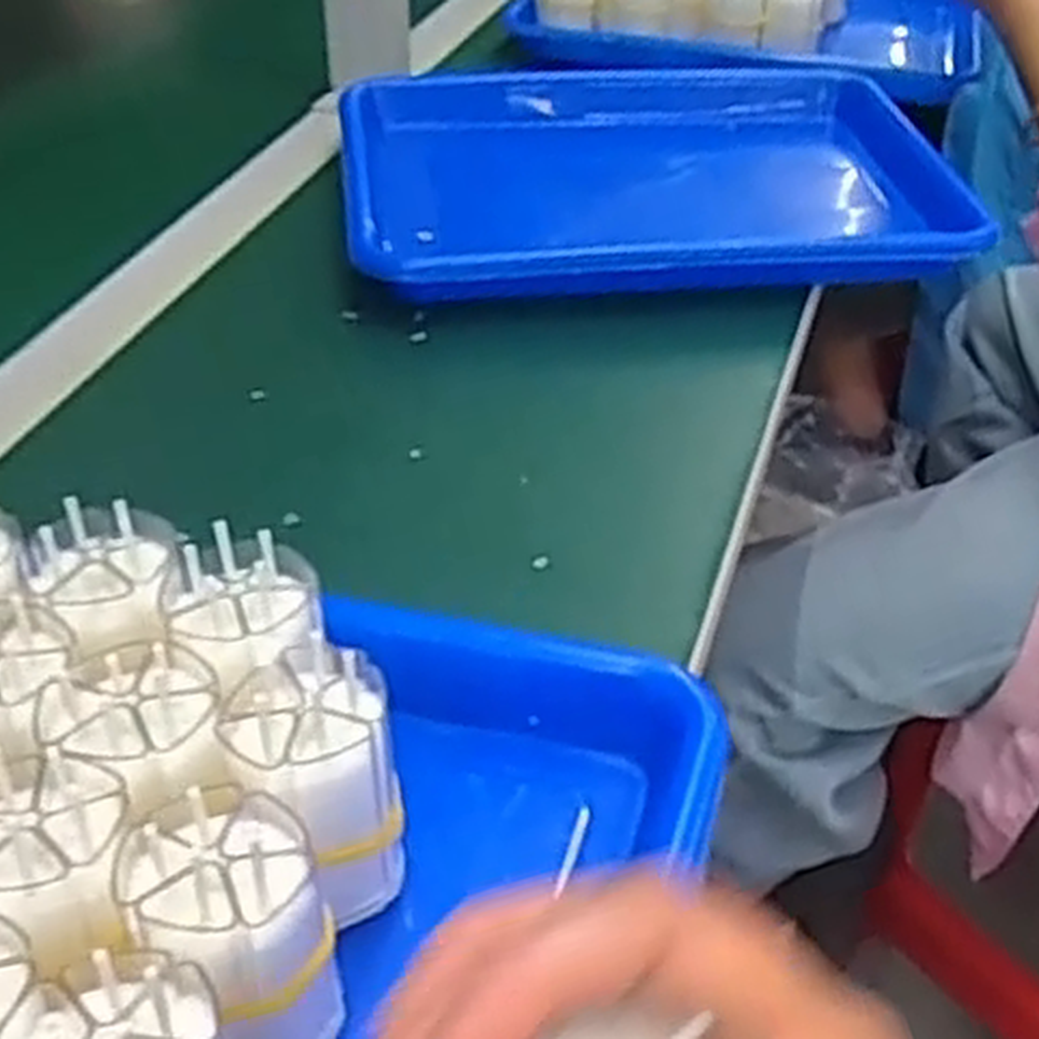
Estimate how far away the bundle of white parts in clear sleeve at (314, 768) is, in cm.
34.5
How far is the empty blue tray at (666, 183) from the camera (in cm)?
81.5
